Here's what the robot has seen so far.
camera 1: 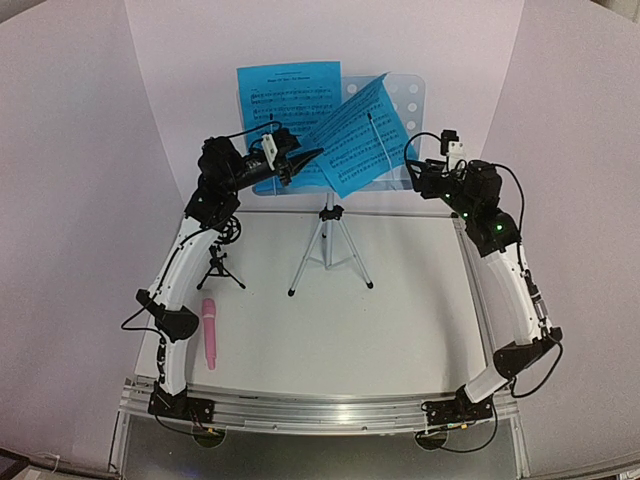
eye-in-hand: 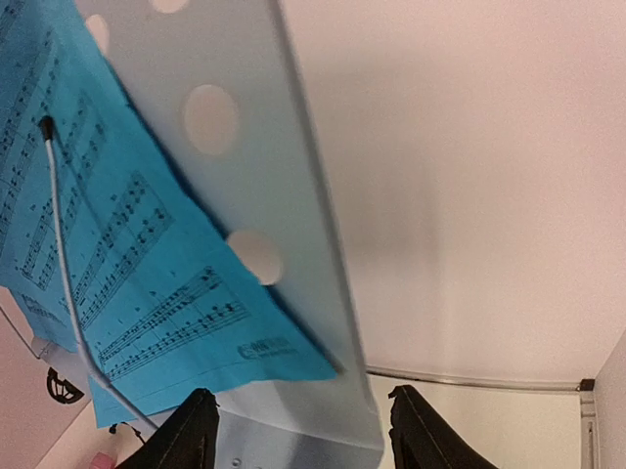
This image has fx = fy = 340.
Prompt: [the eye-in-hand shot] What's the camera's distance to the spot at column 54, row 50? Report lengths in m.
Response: ~0.097 m

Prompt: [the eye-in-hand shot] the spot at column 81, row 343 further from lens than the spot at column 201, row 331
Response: no

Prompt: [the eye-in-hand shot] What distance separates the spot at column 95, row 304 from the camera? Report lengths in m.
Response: ~0.168 m

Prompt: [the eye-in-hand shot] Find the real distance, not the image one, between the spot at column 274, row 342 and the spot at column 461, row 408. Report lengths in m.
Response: ~0.586 m

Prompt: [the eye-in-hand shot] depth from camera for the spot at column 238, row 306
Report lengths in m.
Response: ~0.115 m

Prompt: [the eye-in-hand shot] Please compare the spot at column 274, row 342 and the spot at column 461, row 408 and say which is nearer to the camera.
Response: the spot at column 274, row 342

